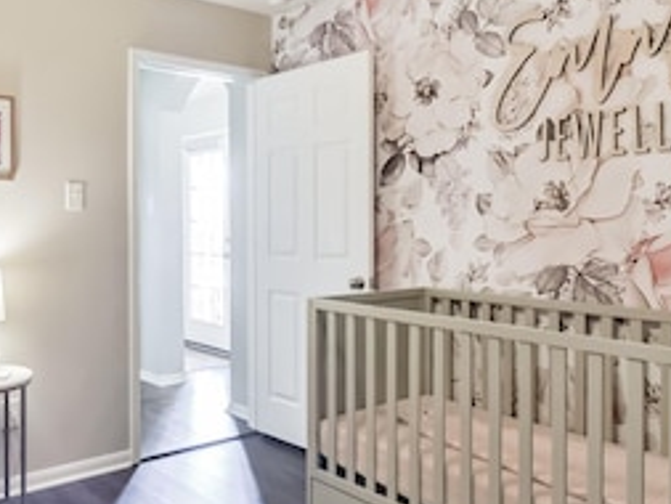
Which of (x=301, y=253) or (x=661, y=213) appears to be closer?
(x=661, y=213)

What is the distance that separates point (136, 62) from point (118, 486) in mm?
1973

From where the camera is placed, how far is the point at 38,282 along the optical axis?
2696mm

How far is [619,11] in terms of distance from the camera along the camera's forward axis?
8.32ft

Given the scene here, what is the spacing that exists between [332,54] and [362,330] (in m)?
1.56

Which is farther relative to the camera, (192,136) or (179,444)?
(192,136)

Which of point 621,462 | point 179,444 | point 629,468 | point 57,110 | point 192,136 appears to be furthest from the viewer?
point 192,136

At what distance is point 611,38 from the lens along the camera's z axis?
2.56m

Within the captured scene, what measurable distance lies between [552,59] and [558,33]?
99mm

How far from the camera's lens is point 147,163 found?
4.57 meters

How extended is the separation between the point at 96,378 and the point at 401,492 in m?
1.46

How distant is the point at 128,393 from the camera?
3047mm

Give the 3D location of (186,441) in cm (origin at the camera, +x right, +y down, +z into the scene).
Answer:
(-83, 100, 346)

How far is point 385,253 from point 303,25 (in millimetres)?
1328

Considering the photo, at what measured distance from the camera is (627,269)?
2574mm

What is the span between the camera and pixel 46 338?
2732mm

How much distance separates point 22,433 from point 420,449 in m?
1.46

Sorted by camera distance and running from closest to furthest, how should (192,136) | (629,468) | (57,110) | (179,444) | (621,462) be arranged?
(629,468), (621,462), (57,110), (179,444), (192,136)

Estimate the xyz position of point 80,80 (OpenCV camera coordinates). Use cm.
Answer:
(-119, -79, 278)

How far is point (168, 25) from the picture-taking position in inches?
123

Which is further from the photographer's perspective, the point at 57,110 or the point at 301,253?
the point at 301,253

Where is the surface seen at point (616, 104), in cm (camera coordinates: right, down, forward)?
(94, -53, 256)

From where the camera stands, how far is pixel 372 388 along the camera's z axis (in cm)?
240
